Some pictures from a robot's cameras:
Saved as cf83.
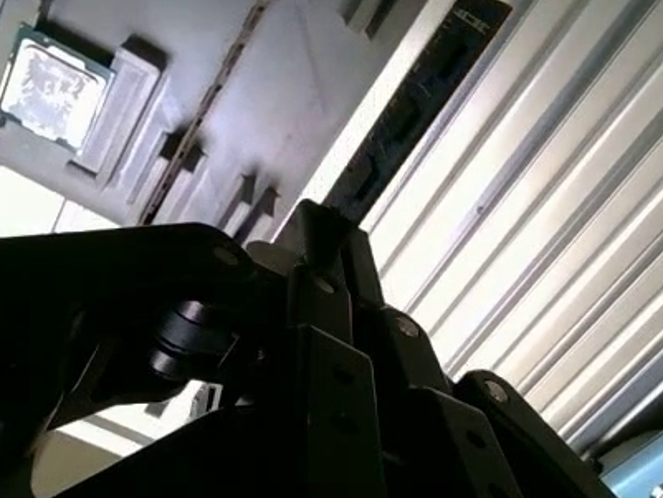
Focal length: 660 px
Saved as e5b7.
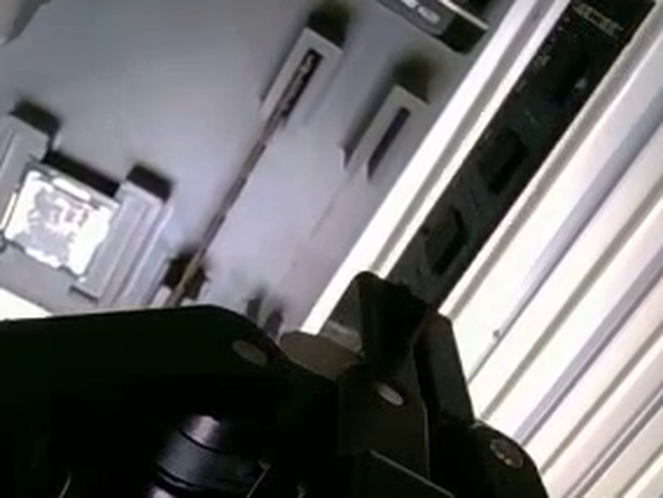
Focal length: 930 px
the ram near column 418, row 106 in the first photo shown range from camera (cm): 14
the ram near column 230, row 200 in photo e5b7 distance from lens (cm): 36
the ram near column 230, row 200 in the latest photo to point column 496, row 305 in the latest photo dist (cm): 12
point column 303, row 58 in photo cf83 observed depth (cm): 25
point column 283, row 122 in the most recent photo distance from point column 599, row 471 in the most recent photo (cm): 21
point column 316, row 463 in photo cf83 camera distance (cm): 7
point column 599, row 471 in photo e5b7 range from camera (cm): 41
